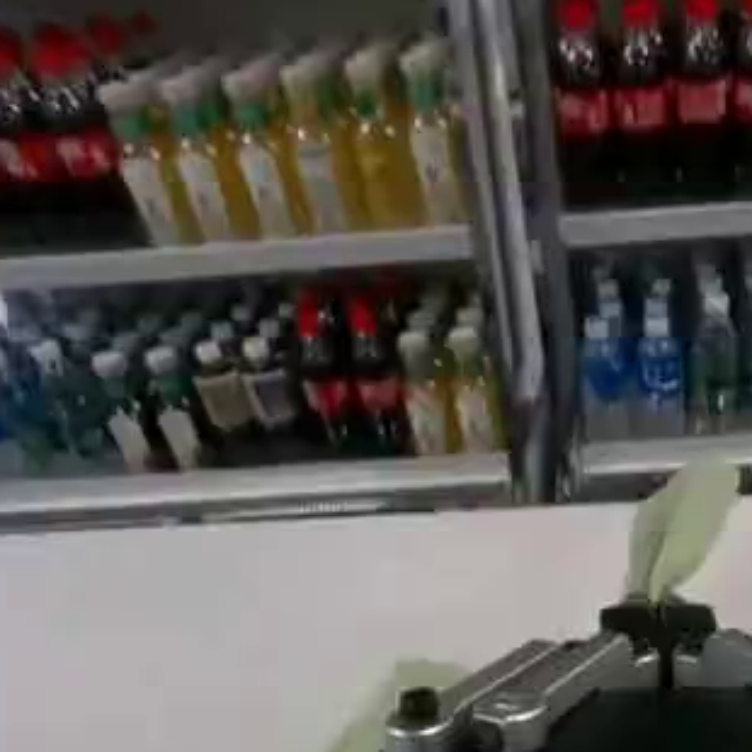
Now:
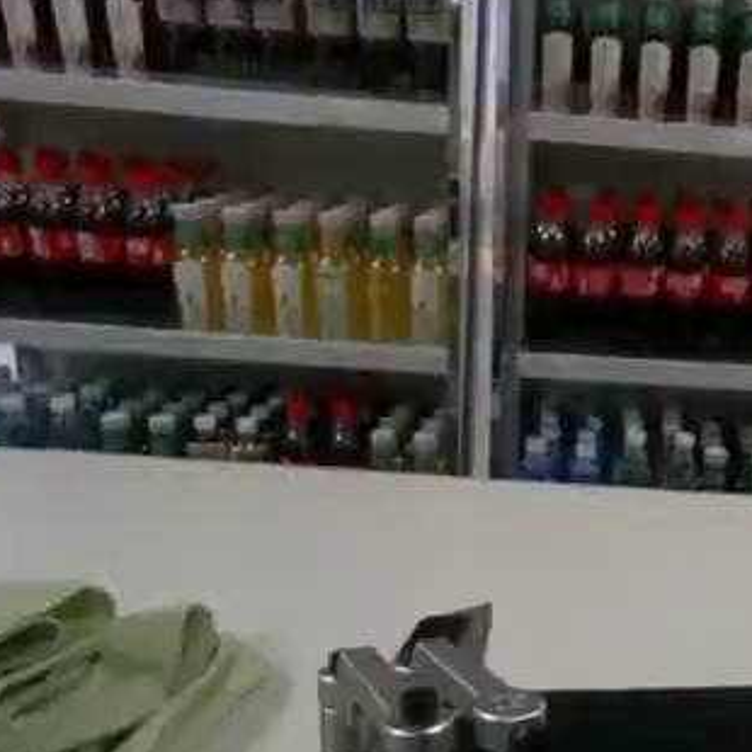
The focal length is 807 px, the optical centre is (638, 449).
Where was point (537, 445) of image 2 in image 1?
[597, 328]
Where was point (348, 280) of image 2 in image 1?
[334, 153]
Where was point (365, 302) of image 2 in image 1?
[359, 178]
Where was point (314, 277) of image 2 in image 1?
[292, 157]
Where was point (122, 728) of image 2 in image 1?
out of view
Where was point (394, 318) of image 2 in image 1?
[399, 195]
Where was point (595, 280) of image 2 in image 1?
[644, 107]
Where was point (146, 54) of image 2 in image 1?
out of view
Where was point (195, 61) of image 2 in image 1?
out of view
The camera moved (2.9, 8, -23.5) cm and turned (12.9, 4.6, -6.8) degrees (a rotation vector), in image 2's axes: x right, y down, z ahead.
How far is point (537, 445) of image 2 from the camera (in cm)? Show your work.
Same point in image 1: (597, 328)
Lens distortion: small
Without the rotation = (597, 328) rotated by (-12.9, -4.6, 6.8) degrees = (536, 502)
Shift in y = 502 − 445 = 57 px
Pixels from centre = 502 − 449 = 53 px
Depth = (focal length × move down − pixels from centre × move ahead) / shift = (807 × 8 − 53 × (-23.5)) / 57 = (6456 − (-1245.5)) / 57 = 7701.5 / 57 = 135.1 cm
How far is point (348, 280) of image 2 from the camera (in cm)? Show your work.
Same point in image 1: (334, 153)
Lens distortion: small
Without the rotation = (334, 153) rotated by (-12.9, -4.6, 6.8) degrees = (304, 304)
Shift in x = 304 − 348 = -44 px
Pixels from centre = 304 − 638 = -334 px
Depth = (focal length × move right − pixels from centre × move ahead) / shift = (807 × 2.9 − (-334) × (-23.5)) / (-44) = (2340.3 − 7849) / (-44) = -5508.7 / (-44) = 125.2 cm
